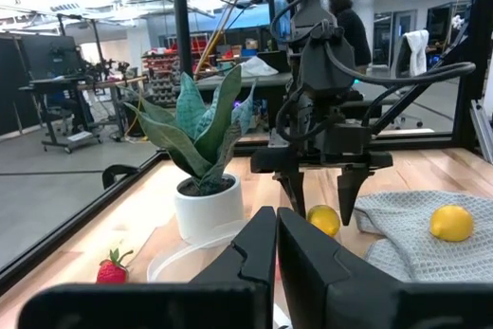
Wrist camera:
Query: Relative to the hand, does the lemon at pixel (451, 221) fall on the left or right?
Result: right
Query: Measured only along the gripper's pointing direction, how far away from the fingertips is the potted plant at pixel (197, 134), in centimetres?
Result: 29.1 centimetres
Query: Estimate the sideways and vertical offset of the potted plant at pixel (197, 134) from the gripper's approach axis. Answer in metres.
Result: left: 0.075 metres, down: 0.041 metres
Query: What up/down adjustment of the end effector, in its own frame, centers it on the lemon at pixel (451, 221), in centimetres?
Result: down: 12.4 centimetres
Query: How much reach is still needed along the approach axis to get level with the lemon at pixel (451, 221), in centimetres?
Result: 21.3 centimetres
